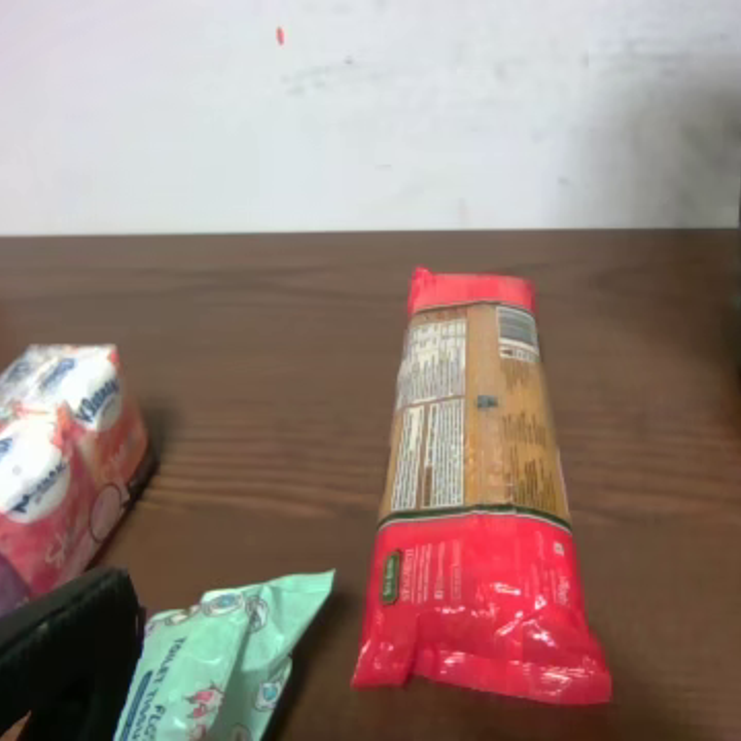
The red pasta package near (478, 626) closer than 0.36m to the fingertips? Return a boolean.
True
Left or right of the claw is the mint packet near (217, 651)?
Left for the mint packet near (217, 651).
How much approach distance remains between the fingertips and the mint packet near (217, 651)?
8.3cm.
